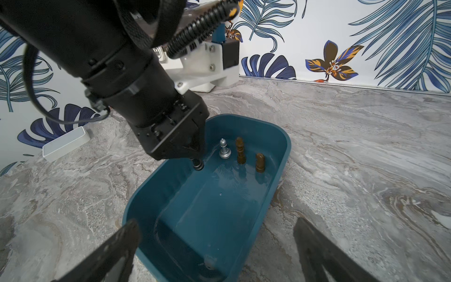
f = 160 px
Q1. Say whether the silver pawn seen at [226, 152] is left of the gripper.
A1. no

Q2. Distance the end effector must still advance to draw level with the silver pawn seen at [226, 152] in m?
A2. 0.208

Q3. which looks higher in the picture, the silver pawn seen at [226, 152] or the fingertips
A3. the silver pawn seen at [226, 152]

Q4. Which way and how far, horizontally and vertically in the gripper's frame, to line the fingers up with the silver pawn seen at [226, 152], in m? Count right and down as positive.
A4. [0.013, 0.077]

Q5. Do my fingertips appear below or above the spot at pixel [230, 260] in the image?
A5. above

